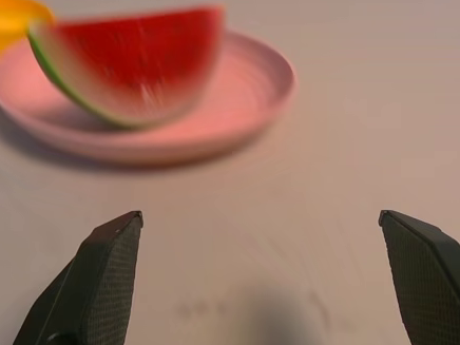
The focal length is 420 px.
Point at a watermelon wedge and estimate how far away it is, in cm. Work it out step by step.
Location: (139, 70)
Endpoints: (50, 79), (215, 62)
Span in the image = sqrt((215 - 50)**2 + (79 - 62)**2) = 166 px
True span ~ 9.8 cm
Distance = focal length * true span / span in the image = 420 * 9.8 / 166 = 24.8 cm
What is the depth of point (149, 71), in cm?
23.5
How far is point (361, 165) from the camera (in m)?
0.266
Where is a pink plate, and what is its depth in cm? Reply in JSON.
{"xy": [251, 88], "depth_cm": 31.2}
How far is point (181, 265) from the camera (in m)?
0.196
